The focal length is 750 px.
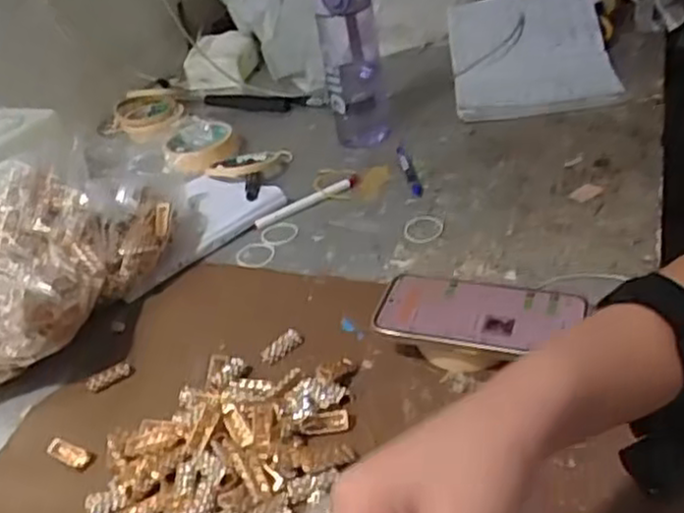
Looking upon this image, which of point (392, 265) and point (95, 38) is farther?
point (95, 38)

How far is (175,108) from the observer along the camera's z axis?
3.627ft

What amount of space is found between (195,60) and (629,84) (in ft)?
2.10

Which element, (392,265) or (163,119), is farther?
(163,119)

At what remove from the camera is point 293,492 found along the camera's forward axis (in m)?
0.49

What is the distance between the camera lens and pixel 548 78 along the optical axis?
3.449 ft

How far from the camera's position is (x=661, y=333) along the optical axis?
0.36 m

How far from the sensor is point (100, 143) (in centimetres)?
106.3

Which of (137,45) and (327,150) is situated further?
(137,45)

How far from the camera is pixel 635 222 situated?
70.0cm

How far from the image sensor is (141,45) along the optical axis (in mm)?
1184

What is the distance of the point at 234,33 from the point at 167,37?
117 millimetres

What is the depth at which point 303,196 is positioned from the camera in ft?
2.76

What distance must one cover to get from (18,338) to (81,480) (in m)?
0.12

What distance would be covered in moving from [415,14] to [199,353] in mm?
802

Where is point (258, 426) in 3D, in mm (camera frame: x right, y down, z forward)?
(-59, 120, 532)

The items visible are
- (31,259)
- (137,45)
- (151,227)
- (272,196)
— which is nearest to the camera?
(31,259)

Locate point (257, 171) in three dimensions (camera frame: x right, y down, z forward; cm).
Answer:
(-9.9, -10.1, 89.0)

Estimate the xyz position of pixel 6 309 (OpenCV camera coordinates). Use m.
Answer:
(-0.257, 0.040, 0.579)

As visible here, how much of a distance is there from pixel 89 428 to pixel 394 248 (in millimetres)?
322

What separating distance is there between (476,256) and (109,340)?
34.8 centimetres

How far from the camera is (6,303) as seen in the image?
581 mm

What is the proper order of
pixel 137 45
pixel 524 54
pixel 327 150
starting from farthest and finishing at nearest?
pixel 137 45, pixel 524 54, pixel 327 150
